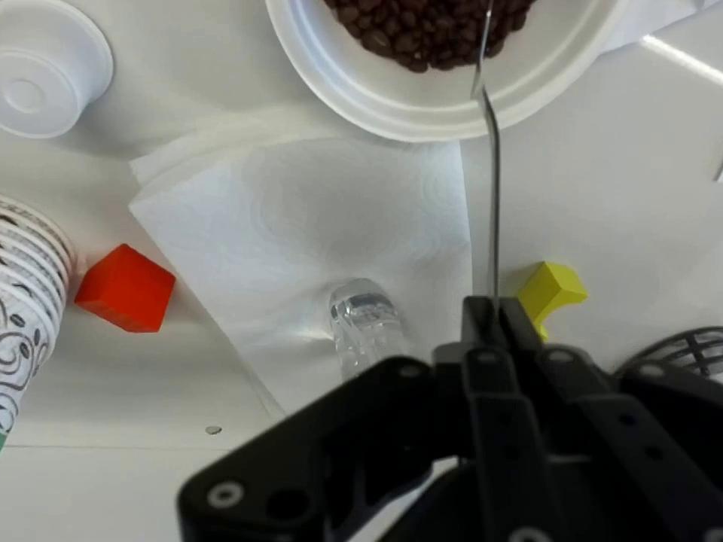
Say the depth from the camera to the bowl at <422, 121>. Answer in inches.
10.9 inches.
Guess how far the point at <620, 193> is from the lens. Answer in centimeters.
About 37.6 centimeters.
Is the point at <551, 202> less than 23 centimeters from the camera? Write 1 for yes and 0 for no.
0
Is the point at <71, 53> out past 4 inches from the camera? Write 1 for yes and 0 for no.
1
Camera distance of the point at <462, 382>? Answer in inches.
Looks like 4.6 inches.
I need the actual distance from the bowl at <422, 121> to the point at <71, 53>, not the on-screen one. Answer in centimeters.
Roughly 15.6 centimeters in a straight line.
